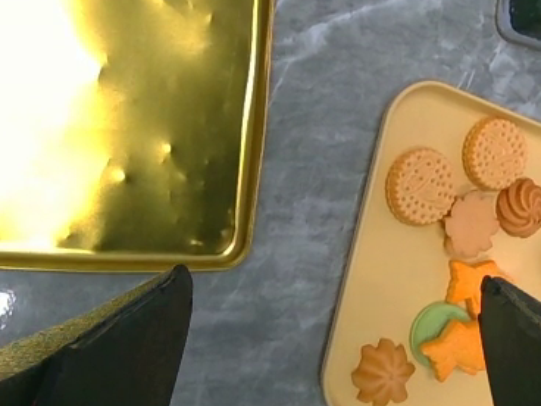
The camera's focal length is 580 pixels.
1. If the left side of the image is trimmed away right up to the gripper, is the orange cookie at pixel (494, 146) removed? Format: JSON
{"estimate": "no"}
2. Of the right or left border of the picture, which does the orange cookie sit nearer to? Format: JSON
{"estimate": "right"}
3. Hit the yellow tray at pixel (80, 69) from its right side, as seen in the image: would it move toward the picture's middle? Format: JSON
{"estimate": "no"}
